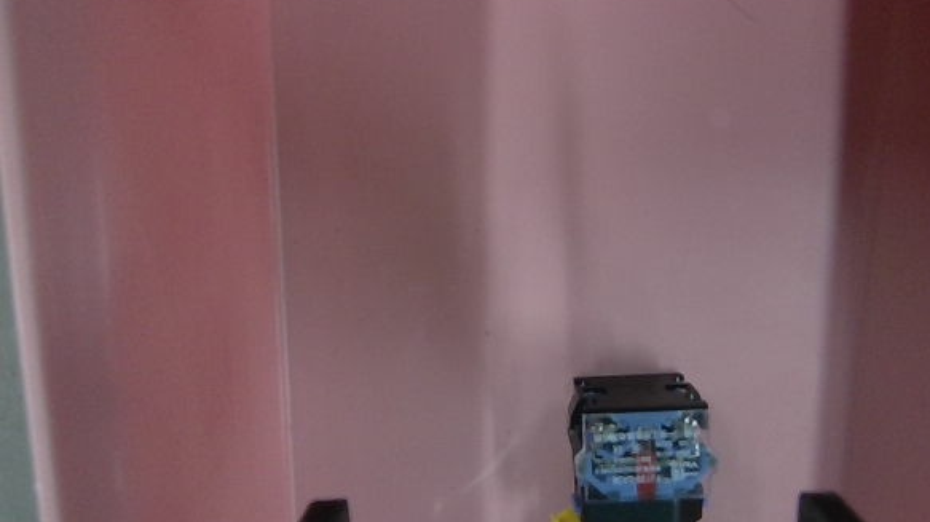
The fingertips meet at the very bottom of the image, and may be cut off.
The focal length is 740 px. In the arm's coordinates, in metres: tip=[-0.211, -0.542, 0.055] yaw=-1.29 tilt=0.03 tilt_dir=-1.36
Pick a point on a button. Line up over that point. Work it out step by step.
Button: pixel (638, 492)
Where the gripper would land: (551, 425)
Error right in the picture ≈ 0.020 m
Error up in the picture ≈ -0.008 m
Picture right, in the arm's axes = (cos(yaw), sin(yaw)) = (cos(-1.29), sin(-1.29)) = (0.277, -0.961)
Picture up, in the arm's axes = (-sin(yaw), cos(yaw)) = (0.961, 0.277)
Move = error right × picture right + error up × picture up = 0.020 × (0.277, -0.961) + (-0.008) × (0.961, 0.277) = (-0.002, -0.021) m
New position = tip + move = (-0.211, -0.542) + (-0.002, -0.021) = (-0.213, -0.563) m
Length of the move = √((-0.002)² + (-0.021)²) = 0.021 m
Lined up before moving (within 0.02 m)? 0.021 ≥ 0.02, so no
